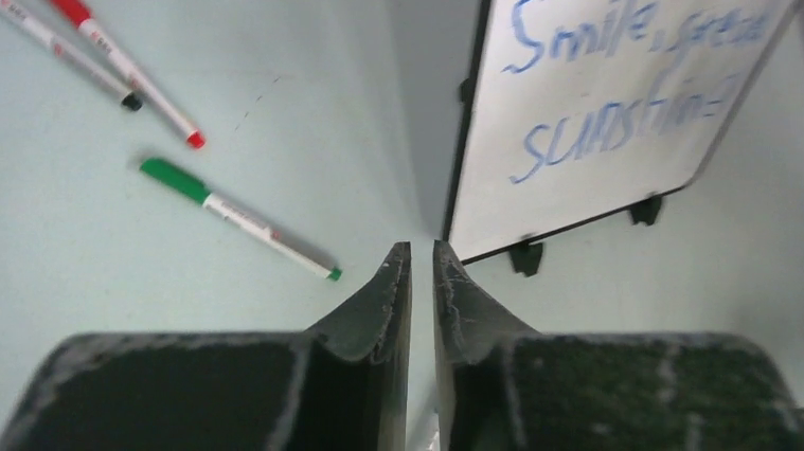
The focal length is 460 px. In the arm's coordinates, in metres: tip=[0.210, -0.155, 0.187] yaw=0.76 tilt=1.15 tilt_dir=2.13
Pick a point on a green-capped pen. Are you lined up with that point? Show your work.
Green-capped pen: at (163, 170)
Spot straight below the gripper: (318, 282)
Error right in the image ≈ -0.100 m
Error up in the image ≈ 0.066 m
Image right, in the arm's axes = (cos(yaw), sin(yaw)) = (cos(0.76), sin(0.76)) = (0.725, 0.689)
Image up, in the arm's axes = (-sin(yaw), cos(yaw)) = (-0.689, 0.725)
Move = error right × image right + error up × image up = -0.100 × (0.725, 0.689) + 0.066 × (-0.689, 0.725) = (-0.118, -0.021) m
New position = tip + move = (0.210, -0.155) + (-0.118, -0.021) = (0.092, -0.176) m
Length of the move = √((-0.118)² + (-0.021)²) = 0.120 m
Lined up (within 0.02 m)? 0.120 ≥ 0.02, so no
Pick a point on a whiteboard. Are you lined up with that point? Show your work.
Whiteboard: at (624, 40)
Spot straight below the gripper: (318, 282)
Error right in the image ≈ 0.154 m
Error up in the image ≈ 0.142 m
Image right, in the arm's axes = (cos(yaw), sin(yaw)) = (cos(0.76), sin(0.76)) = (0.725, 0.689)
Image up, in the arm's axes = (-sin(yaw), cos(yaw)) = (-0.689, 0.725)
Move = error right × image right + error up × image up = 0.154 × (0.725, 0.689) + 0.142 × (-0.689, 0.725) = (0.014, 0.209) m
New position = tip + move = (0.210, -0.155) + (0.014, 0.209) = (0.224, 0.054) m
Length of the move = √(0.014² + 0.209²) = 0.209 m
Lined up (within 0.02 m)? 0.209 ≥ 0.02, so no
